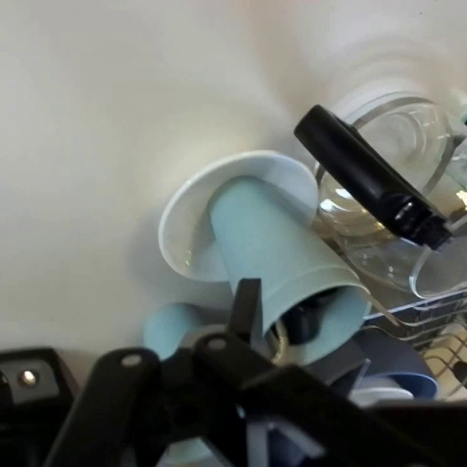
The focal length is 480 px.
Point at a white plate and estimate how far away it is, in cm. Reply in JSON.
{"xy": [190, 251], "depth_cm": 43.6}
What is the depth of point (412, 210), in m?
0.334
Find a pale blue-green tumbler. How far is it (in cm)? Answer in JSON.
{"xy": [274, 251], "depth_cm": 33.0}
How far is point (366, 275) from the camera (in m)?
0.445
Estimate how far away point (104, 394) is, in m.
0.096
